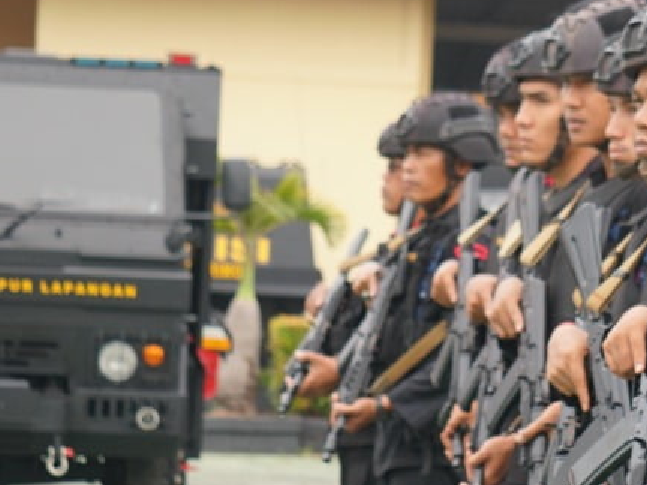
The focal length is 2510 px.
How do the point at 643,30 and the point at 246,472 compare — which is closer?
the point at 643,30

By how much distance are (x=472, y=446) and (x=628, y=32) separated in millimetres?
1684

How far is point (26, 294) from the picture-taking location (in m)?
12.9

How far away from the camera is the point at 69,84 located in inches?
534

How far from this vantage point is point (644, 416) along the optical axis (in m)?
5.24

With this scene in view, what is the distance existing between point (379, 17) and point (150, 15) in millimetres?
2053

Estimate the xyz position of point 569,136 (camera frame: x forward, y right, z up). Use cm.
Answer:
(740, 73, 31)

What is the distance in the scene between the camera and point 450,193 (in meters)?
9.02

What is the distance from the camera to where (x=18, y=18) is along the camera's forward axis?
25.8 metres

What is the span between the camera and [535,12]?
2865 centimetres

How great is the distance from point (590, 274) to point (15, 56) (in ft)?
25.9

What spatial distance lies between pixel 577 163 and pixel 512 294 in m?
0.83

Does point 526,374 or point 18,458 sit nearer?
point 526,374

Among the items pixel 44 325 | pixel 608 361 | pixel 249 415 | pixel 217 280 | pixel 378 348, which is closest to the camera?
pixel 608 361

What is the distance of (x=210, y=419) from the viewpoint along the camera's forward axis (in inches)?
772

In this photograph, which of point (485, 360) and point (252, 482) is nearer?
point (485, 360)

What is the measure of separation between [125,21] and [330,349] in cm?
1256

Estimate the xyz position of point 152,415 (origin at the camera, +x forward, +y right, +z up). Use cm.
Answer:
(1270, -86, -87)

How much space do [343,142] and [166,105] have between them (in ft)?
30.2

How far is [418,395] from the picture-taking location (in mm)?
8259

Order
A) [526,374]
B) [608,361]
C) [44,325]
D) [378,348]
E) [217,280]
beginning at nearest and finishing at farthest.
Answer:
[608,361]
[526,374]
[378,348]
[44,325]
[217,280]

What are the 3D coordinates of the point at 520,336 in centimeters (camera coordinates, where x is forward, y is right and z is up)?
(700, 55, -26)

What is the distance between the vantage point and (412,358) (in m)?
8.55
